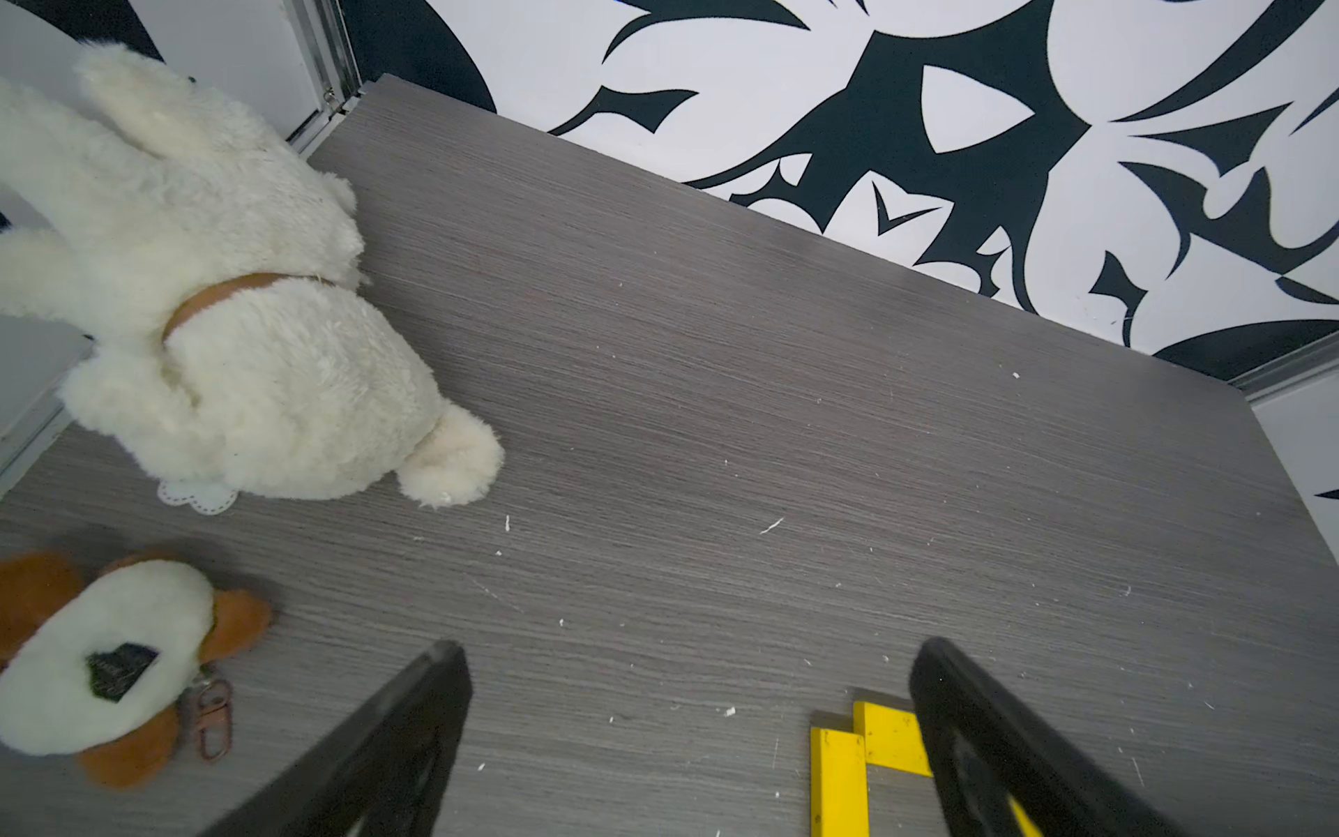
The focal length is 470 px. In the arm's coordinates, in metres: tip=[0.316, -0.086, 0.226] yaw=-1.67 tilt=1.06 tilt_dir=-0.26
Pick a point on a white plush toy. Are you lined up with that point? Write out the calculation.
White plush toy: pixel (258, 385)
Going straight down, the gripper lands at: (573, 706)
Offset right in the picture: about -0.163 m
Offset up in the picture: about 0.111 m
Picture right, in the arm's axes = (cos(yaw), sin(yaw)) = (cos(-1.67), sin(-1.67)) = (-0.099, -0.995)
Picture up, in the arm's axes = (-sin(yaw), cos(yaw)) = (0.995, -0.099)
Move = offset right * picture right + offset up * picture up = -0.163 * (-0.099, -0.995) + 0.111 * (0.995, -0.099) = (0.127, 0.151) m
Goal = tip + move = (0.316, -0.086) + (0.127, 0.151) = (0.443, 0.065) m
Distance to move = sqrt(0.127^2 + 0.151^2) = 0.197 m
Lined up (within 0.02 m)? 0.197 >= 0.02, so no
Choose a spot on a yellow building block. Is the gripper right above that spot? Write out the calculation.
Yellow building block: pixel (890, 730)
Going straight down, the gripper lands at: (573, 706)
Offset right in the picture: about 0.195 m
Offset up in the picture: about -0.011 m
Picture right, in the arm's axes = (cos(yaw), sin(yaw)) = (cos(-1.67), sin(-1.67)) = (-0.099, -0.995)
Picture up, in the arm's axes = (-sin(yaw), cos(yaw)) = (0.995, -0.099)
Move = offset right * picture right + offset up * picture up = 0.195 * (-0.099, -0.995) + (-0.011) * (0.995, -0.099) = (-0.030, -0.193) m
Goal = tip + move = (0.316, -0.086) + (-0.030, -0.193) = (0.286, -0.279) m
Distance to move = sqrt((-0.030)^2 + (-0.193)^2) = 0.195 m
Lined up (within 0.02 m)? 0.195 >= 0.02, so no
